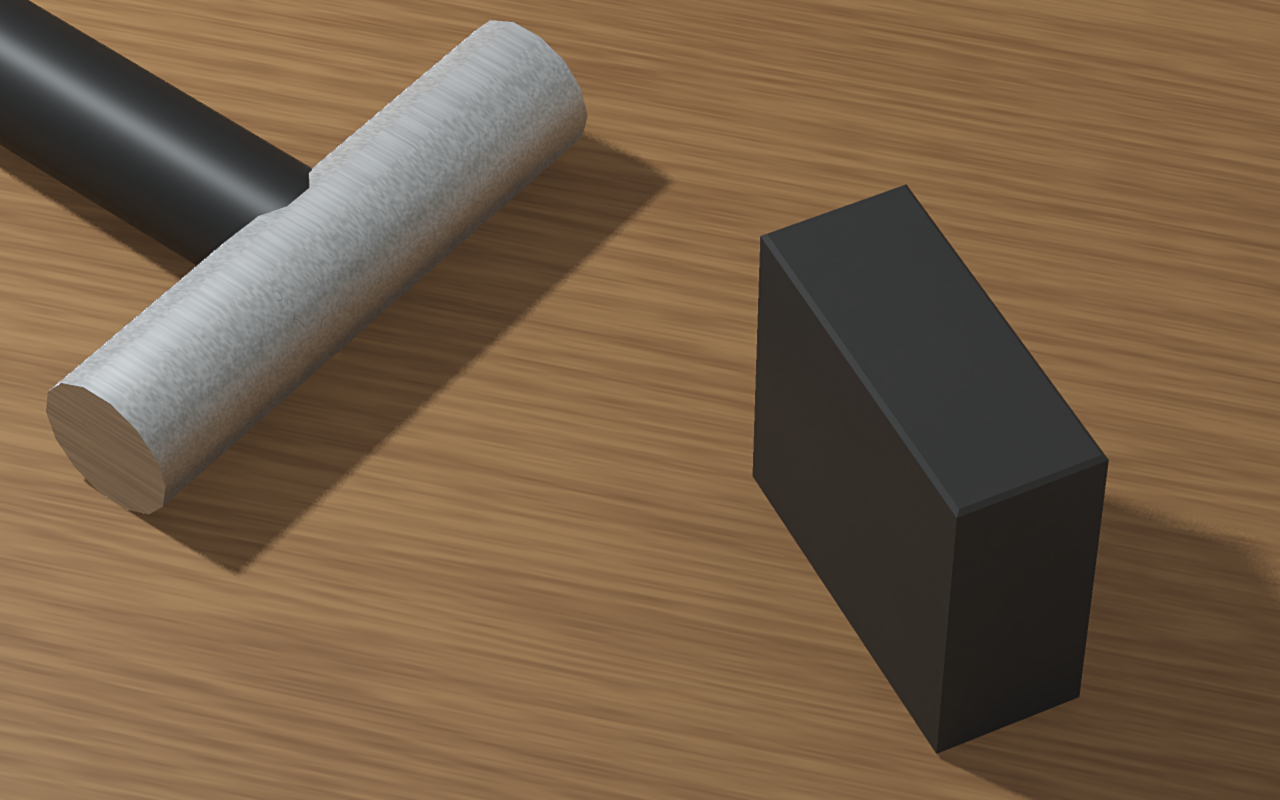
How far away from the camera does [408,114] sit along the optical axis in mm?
768

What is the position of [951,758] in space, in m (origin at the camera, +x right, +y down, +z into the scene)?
(0.050, 0.057, 0.709)

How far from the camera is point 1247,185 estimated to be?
79.4 cm

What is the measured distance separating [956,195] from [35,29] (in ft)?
0.543

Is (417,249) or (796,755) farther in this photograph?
(417,249)

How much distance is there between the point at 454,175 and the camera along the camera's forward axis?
765 millimetres

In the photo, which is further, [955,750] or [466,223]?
[466,223]

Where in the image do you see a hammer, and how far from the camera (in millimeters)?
[260, 228], 751 millimeters

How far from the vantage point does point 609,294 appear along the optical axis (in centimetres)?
77.6

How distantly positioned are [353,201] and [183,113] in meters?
0.037

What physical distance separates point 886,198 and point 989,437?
0.171 ft

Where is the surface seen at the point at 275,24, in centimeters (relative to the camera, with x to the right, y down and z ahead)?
(-6.7, -6.9, 82.1)

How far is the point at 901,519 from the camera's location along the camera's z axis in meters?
0.687

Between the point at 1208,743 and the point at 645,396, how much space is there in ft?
0.382

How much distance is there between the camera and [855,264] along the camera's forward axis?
69.8 cm

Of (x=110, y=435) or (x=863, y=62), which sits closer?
(x=110, y=435)

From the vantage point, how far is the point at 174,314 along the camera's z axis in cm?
73.7

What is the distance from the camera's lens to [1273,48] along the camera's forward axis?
2.681ft
